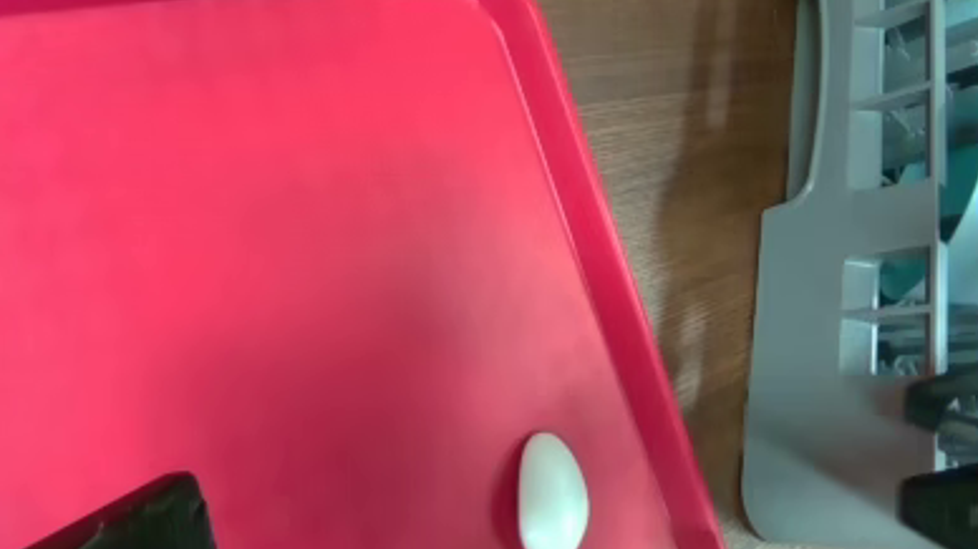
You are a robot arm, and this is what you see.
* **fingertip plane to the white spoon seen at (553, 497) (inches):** 6.8
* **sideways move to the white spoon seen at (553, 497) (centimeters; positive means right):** -2.4
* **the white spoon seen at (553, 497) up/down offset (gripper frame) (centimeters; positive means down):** 16.6
